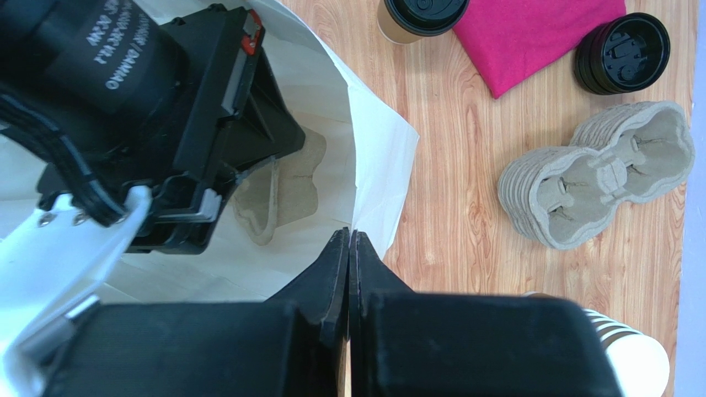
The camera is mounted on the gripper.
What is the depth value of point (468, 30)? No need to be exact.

Around 43 cm

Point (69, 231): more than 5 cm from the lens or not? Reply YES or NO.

YES

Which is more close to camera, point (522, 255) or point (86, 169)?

Point (86, 169)

